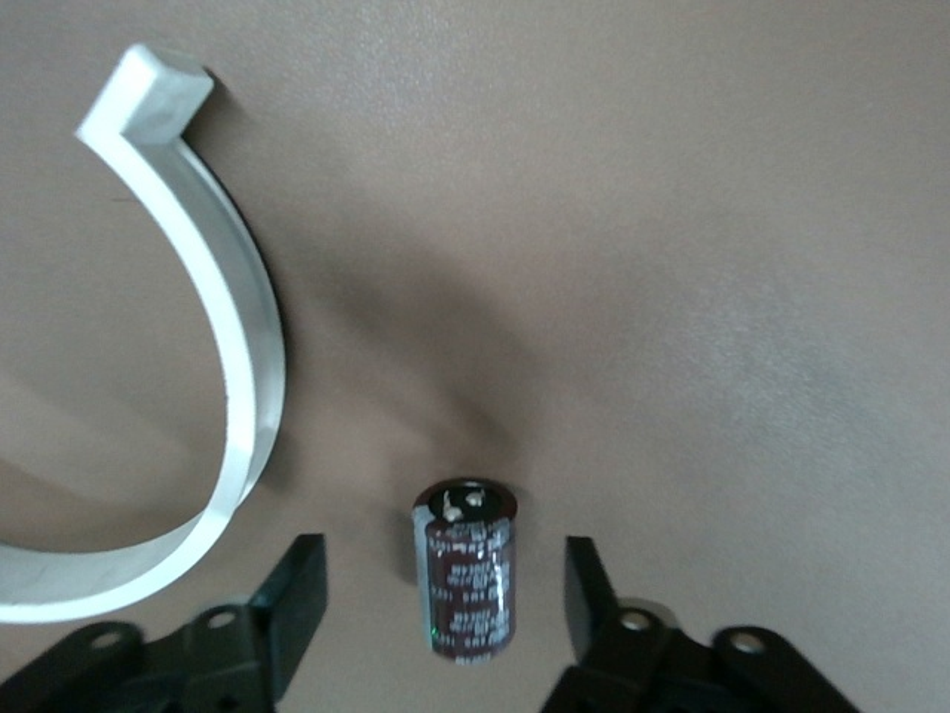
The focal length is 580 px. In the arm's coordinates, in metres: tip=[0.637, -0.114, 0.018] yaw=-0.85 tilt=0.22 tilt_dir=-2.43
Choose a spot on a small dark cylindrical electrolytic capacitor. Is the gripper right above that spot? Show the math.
Small dark cylindrical electrolytic capacitor: at (465, 568)
Going straight down, the gripper lands at: (443, 580)
Error right in the picture ≈ 0.006 m
Error up in the picture ≈ 0.007 m
Picture right, in the arm's axes = (cos(yaw), sin(yaw)) = (cos(-0.85), sin(-0.85)) = (0.660, -0.751)
Picture up, in the arm's axes = (-sin(yaw), cos(yaw)) = (0.751, 0.660)
Move = error right × picture right + error up × picture up = 0.006 × (0.660, -0.751) + 0.007 × (0.751, 0.660) = (0.009, 0.000) m
New position = tip + move = (0.637, -0.114) + (0.009, 0.000) = (0.646, -0.114) m
Distance to move = √(0.009² + 0.000²) = 0.009 m
Lined up (within 0.02 m)? 0.009 < 0.02, so yes
